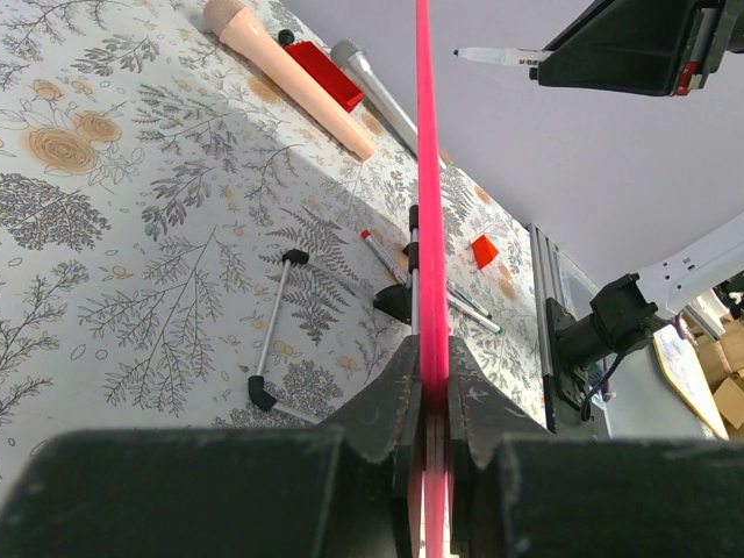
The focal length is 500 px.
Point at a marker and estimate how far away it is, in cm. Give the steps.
Pixel: (509, 57)
Edge pixels: (454, 53), (544, 59)
Apparent span = sqrt((544 - 454)^2 + (59 - 53)^2) = 90 px
Real span ≈ 5.5 cm
Distance = focal length * real span / apparent span = 500 * 5.5 / 90 = 30.6 cm
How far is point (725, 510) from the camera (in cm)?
3.1
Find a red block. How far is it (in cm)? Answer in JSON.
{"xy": [485, 252], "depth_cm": 70.3}
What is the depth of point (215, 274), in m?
0.37
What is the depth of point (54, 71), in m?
0.37
